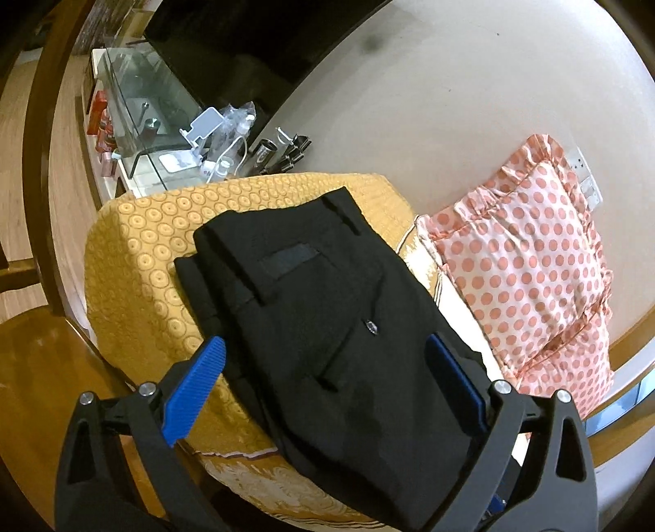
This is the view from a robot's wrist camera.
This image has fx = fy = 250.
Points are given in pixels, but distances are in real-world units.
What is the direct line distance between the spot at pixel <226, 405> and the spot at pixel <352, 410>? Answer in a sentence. The straight-line distance between the spot at pixel <226, 405> and the spot at pixel <352, 410> is 65 mm.
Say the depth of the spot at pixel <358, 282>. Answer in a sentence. Measured from the camera, the spot at pixel <358, 282> is 192 mm away.
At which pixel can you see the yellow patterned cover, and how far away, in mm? <135, 262>, 107 mm
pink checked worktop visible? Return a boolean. False
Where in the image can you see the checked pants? I don't see the checked pants anywhere in the frame.
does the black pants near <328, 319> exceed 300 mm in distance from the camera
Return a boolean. False
